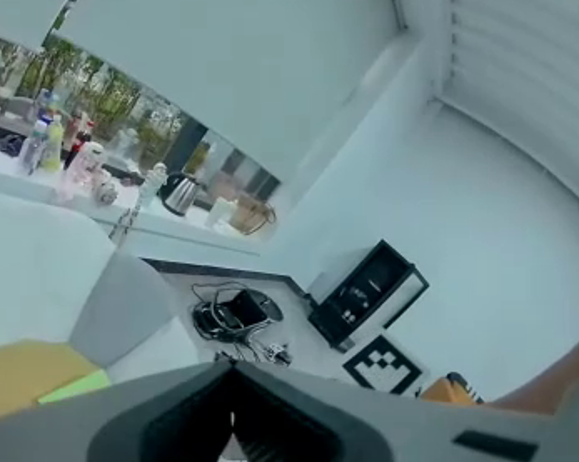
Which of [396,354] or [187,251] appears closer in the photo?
[396,354]

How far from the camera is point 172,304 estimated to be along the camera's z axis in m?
0.69

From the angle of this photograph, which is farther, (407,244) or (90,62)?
(407,244)

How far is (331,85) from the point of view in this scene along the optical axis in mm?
1717

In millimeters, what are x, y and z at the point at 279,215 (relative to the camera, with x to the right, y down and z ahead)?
(-79, -124, 2070)

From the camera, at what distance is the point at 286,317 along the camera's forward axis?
223.4 cm

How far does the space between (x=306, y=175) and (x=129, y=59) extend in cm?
148.0

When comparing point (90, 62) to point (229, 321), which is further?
point (229, 321)

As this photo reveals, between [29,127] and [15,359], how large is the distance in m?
1.05

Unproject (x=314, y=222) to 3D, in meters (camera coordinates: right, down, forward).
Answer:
(0.241, -0.080, 2.454)

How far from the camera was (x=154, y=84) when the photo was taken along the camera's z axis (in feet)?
2.98

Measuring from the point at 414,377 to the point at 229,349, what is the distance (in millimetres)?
1307

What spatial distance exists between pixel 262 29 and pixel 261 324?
1.66m

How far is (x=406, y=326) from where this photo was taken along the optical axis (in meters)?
2.51

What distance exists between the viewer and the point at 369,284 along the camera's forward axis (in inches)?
96.40

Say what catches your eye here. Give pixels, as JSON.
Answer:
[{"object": "book", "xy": [75, 389]}]

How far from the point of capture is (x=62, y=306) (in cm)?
48.4

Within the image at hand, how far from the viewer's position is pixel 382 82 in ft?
6.19
